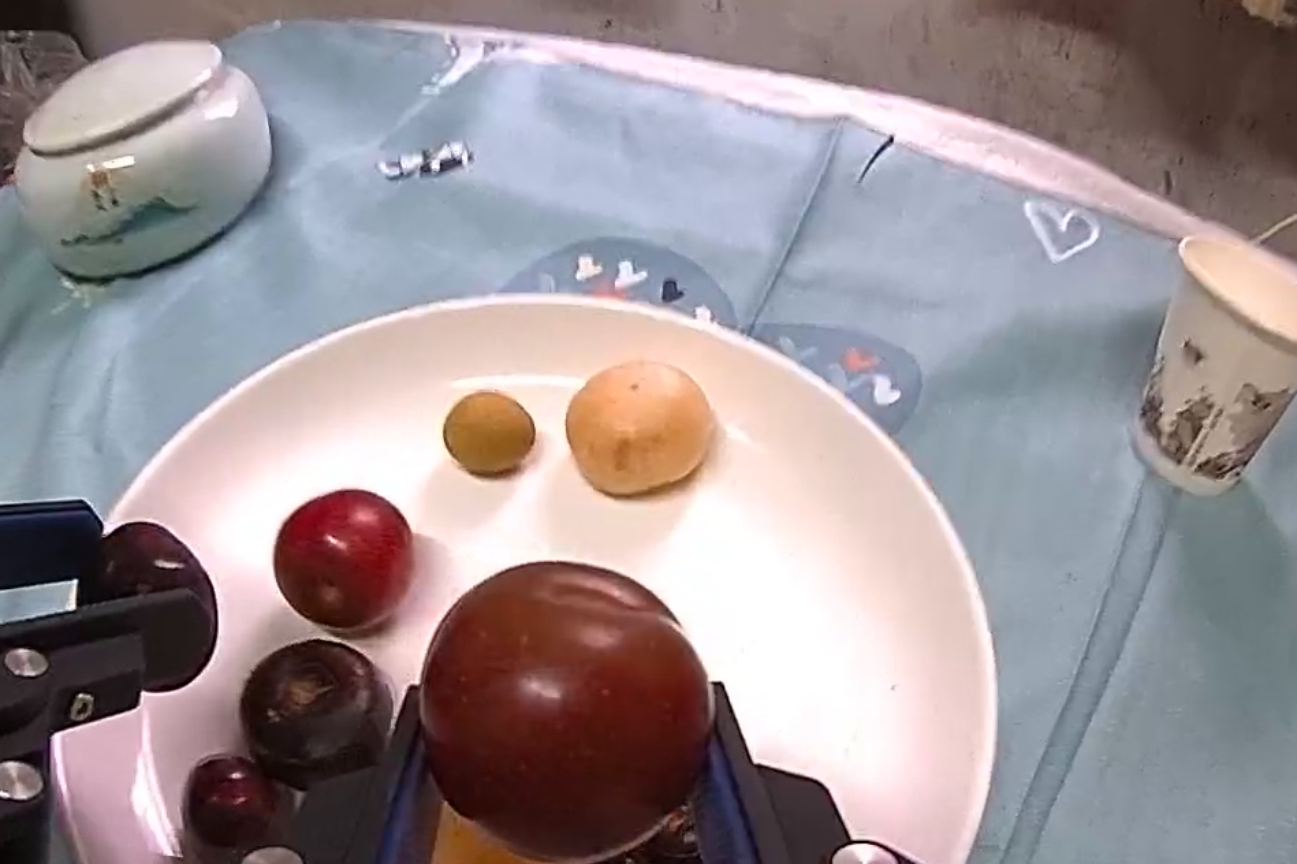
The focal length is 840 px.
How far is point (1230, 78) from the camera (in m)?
0.603
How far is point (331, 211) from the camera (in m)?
0.374
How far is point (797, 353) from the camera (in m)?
0.307
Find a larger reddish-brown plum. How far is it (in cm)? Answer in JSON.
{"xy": [567, 708], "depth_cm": 9.6}
